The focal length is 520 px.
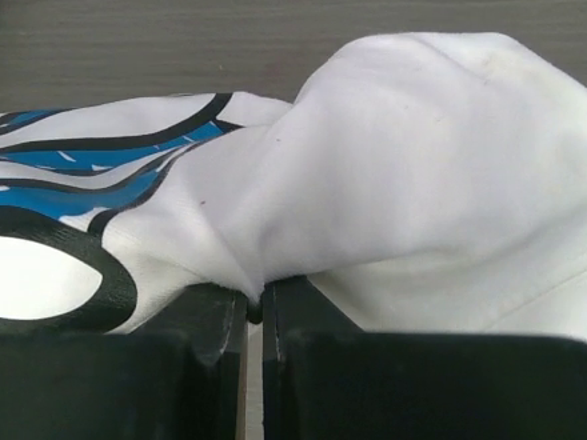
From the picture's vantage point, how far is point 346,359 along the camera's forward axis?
34mm

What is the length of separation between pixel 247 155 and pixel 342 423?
3.52 inches

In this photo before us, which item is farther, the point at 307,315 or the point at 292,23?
the point at 292,23

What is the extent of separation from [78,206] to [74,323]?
25 mm

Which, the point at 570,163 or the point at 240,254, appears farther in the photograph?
the point at 570,163

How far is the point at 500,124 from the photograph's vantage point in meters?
0.136

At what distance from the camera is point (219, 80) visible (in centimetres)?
51.6

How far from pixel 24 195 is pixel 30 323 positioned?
30 mm

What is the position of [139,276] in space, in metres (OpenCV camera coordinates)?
(-0.029, 0.011, 0.099)

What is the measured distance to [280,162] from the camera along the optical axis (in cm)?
11.2

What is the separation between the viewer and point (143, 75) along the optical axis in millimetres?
530

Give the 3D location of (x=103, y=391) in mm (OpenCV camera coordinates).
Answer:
(-12, 11, 32)

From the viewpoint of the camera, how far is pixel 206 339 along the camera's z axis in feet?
0.245

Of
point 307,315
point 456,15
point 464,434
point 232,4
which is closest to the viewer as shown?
point 464,434

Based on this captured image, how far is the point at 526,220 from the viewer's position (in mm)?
134

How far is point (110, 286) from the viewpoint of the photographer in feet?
0.324

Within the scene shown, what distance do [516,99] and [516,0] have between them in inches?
15.73

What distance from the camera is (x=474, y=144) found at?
133mm

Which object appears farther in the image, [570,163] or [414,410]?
[570,163]

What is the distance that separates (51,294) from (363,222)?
0.067 meters

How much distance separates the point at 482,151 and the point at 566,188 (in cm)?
2.5

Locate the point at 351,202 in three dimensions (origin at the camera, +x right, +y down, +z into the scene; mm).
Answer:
(13, -4, 118)

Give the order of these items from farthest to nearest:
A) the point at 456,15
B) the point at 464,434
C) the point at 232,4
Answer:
1. the point at 232,4
2. the point at 456,15
3. the point at 464,434
